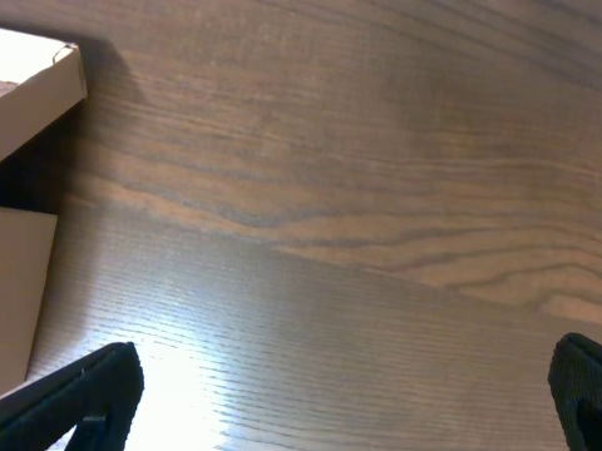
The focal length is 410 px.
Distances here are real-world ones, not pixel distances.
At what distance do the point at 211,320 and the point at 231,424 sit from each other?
0.083 m

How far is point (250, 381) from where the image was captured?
32.4cm

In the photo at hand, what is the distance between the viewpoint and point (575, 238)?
12.35 inches

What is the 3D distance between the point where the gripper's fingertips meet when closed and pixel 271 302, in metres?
0.234

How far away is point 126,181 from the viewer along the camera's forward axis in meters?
0.333

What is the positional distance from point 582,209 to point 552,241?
37 mm

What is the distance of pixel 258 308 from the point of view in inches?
12.80

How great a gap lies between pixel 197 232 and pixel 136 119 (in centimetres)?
10.3

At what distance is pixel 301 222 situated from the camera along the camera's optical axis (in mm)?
325

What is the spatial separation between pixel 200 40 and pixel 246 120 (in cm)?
7.5

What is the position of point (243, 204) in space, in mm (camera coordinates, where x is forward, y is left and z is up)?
(328, 44, 16)

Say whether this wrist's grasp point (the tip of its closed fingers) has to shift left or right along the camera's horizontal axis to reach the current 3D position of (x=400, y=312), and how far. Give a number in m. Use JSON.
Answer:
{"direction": "right", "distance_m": 0.072}

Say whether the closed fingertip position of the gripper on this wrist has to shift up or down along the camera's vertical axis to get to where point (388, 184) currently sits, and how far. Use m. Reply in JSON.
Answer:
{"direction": "up", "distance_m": 0.067}

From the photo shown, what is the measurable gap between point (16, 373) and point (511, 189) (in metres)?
0.409

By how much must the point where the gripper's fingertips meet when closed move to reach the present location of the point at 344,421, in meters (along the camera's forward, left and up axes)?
(0.224, -0.026, -0.121)

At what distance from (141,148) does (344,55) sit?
0.587 feet

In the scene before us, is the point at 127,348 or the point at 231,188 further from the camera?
the point at 231,188

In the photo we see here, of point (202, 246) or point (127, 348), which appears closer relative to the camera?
point (127, 348)

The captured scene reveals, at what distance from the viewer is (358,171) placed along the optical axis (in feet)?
1.064

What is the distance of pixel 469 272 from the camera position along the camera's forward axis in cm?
31.7

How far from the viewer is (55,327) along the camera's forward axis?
333 millimetres

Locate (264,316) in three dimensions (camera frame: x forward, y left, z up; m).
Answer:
(0.325, 0.028, -0.072)

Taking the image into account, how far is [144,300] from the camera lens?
1.082ft

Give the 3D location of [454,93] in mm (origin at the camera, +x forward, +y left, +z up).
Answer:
(322, -126, 108)
